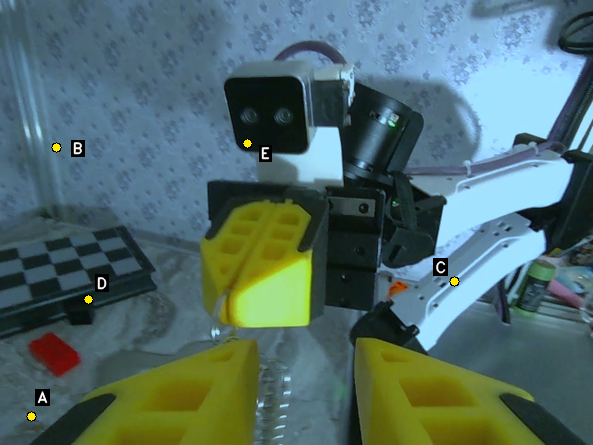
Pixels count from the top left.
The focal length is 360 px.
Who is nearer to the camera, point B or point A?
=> point A
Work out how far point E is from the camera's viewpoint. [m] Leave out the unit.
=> 0.19
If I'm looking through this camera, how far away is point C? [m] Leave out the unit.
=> 0.43
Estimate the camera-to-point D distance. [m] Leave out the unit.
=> 0.57
